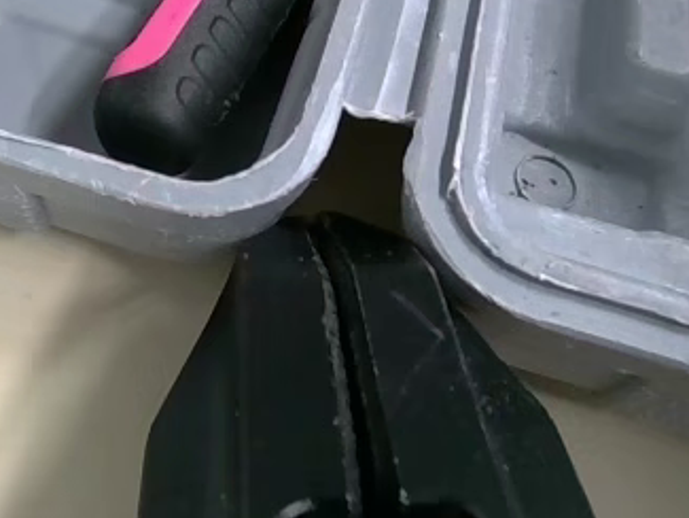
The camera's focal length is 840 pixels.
Say whether the spot at pixel (240, 236) sits closer to the lens than the spot at pixel (581, 126) does. Answer yes or no.
Answer: yes
The spot at pixel (240, 236) is how far from the spot at pixel (439, 77)? Use inches.
Answer: ~1.1 inches
Straight-line distance, the spot at pixel (463, 105) to the spot at pixel (304, 183)? Use inches.
Answer: Straight line: 0.7 inches.
